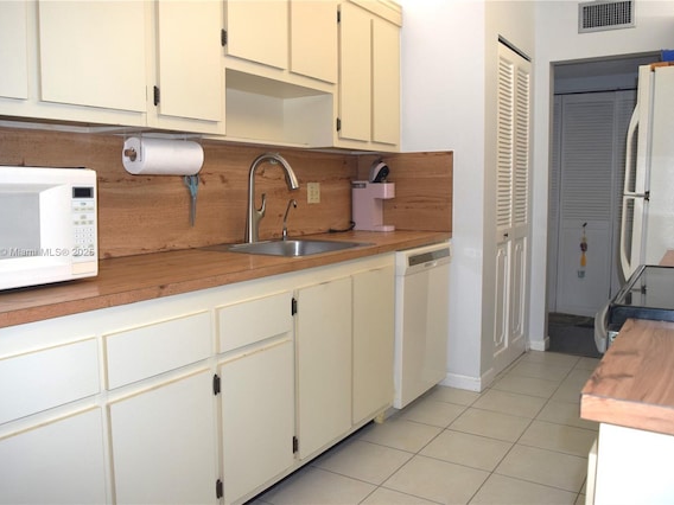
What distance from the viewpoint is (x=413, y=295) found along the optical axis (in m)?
2.97

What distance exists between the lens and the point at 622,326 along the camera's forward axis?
1306mm

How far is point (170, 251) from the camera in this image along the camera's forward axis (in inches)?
93.8

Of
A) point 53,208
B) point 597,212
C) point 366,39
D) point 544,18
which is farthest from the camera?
point 597,212

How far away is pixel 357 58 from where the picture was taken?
304cm

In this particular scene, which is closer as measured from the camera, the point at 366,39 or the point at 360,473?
the point at 360,473

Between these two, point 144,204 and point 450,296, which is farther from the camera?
point 450,296

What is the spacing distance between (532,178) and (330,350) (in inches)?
95.9

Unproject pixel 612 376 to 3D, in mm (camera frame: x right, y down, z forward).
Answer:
(430, 194, 938)

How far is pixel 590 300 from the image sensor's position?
5.50 m

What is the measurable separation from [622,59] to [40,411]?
427cm

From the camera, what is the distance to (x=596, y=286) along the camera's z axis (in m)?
5.47

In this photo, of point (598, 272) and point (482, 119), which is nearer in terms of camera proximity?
point (482, 119)

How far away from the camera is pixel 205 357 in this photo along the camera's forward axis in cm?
176

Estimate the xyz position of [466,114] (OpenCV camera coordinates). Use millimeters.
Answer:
(719, -766, 3311)

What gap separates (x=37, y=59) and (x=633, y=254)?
287cm

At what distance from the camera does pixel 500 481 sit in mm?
2340

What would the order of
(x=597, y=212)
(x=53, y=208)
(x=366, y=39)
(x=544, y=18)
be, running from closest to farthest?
(x=53, y=208)
(x=366, y=39)
(x=544, y=18)
(x=597, y=212)

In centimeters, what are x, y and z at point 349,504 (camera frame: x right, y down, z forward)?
(4, 92, 216)

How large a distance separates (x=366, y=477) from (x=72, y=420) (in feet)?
4.30

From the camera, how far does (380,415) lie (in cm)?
285

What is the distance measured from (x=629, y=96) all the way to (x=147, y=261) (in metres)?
4.75

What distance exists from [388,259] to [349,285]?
0.38m
